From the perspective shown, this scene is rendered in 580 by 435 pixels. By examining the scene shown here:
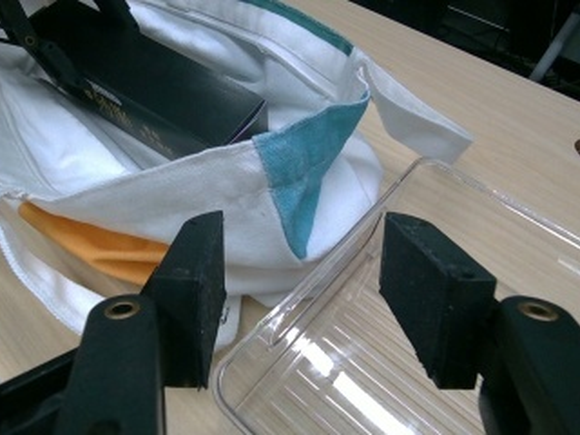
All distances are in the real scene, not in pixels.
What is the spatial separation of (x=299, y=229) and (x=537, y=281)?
0.601 feet

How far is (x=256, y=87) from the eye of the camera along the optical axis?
0.959 feet

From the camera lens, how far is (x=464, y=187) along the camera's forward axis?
31.7 cm

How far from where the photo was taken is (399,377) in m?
0.207

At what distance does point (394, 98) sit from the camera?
0.731ft

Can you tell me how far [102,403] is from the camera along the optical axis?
0.047 m

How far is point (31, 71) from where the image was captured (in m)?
0.308

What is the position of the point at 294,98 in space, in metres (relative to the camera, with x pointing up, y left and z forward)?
(0.081, -0.003, 0.269)

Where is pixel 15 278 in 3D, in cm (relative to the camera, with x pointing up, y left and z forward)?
(-3.4, 15.3, 21.0)

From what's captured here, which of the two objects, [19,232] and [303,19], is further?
[303,19]

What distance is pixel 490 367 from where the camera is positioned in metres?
0.072

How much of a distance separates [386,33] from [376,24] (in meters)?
0.025

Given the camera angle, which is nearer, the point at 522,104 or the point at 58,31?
the point at 58,31

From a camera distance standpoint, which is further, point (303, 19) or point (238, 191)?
point (303, 19)

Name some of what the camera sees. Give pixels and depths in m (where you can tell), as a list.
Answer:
- bag (185, 182): 0.160 m
- clear plastic tray (367, 376)

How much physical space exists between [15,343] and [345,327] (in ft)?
0.560

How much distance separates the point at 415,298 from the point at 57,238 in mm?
178

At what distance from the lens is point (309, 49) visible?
0.831ft
